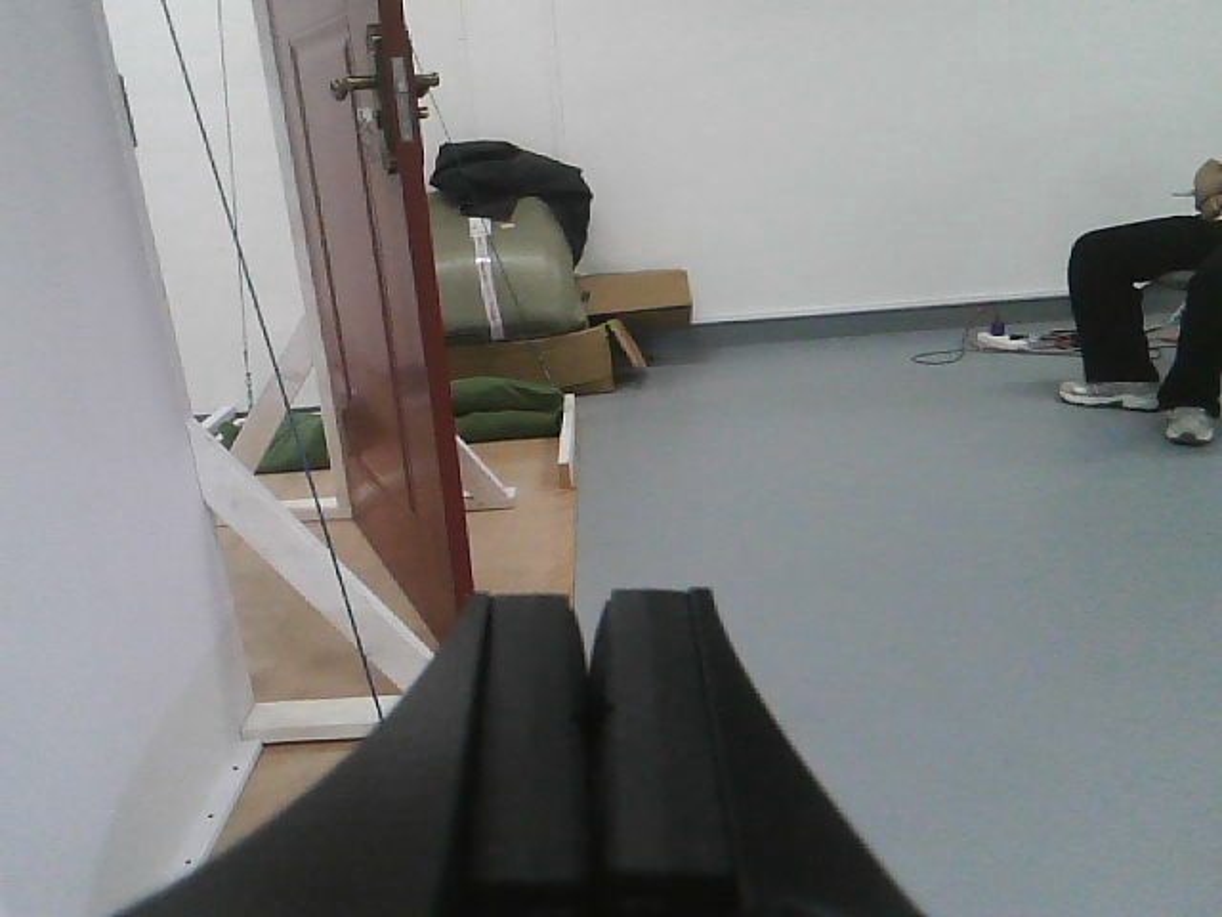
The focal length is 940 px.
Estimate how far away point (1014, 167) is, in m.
3.786
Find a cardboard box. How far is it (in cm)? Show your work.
Pixel: (652, 300)
Opposite edges: (633, 271), (638, 332)
Apparent size = sqrt((638 - 633)^2 + (332 - 271)^2) = 61 px
Actual size: about 24.2 cm
Distance = focal length * actual size / apparent size = 940 * 24.2 / 61 = 372.9 cm
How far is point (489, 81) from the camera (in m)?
3.697
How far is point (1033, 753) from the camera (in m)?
1.479
